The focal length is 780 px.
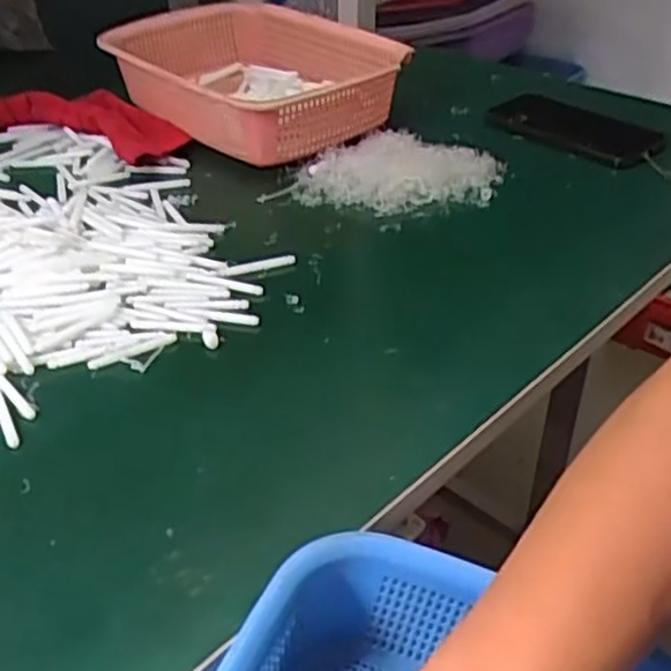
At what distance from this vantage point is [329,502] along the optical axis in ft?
1.325

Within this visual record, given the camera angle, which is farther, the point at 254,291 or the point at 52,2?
the point at 52,2

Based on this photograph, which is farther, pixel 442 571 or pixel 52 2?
pixel 52 2

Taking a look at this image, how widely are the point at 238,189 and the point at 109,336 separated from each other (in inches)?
8.87

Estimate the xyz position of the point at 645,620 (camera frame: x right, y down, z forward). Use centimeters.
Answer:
(12.1, 11.2, 30.9)

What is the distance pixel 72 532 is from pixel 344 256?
0.948 ft

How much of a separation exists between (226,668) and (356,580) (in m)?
0.083

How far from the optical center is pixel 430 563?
37.9 cm

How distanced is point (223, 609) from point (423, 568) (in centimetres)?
9.7

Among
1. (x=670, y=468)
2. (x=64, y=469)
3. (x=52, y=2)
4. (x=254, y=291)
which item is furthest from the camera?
(x=52, y=2)

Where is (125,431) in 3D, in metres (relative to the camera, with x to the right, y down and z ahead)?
(-0.122, 0.055, 0.451)

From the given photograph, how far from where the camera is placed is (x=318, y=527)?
39.1cm

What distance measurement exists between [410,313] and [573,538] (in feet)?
0.780

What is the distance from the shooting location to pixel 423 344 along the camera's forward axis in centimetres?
50.3

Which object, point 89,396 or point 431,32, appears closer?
point 89,396

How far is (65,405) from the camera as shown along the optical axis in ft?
1.537

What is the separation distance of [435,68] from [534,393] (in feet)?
1.455

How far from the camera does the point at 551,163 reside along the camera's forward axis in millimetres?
690

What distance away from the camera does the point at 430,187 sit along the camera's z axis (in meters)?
0.657

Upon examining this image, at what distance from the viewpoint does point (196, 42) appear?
34.14 inches

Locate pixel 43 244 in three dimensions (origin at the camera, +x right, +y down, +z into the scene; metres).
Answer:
(-0.224, -0.070, 0.598)

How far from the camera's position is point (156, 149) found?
0.710 m

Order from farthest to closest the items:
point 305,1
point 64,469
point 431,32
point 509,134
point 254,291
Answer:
point 305,1
point 431,32
point 509,134
point 254,291
point 64,469
